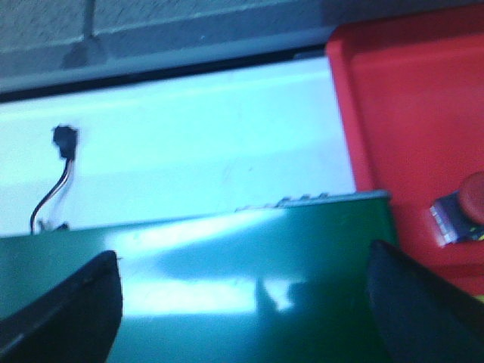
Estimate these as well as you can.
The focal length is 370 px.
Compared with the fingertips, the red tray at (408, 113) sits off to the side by 150 millimeters right.
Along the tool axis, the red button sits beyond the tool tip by 124 millimeters.
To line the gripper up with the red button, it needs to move 147 millimeters right.
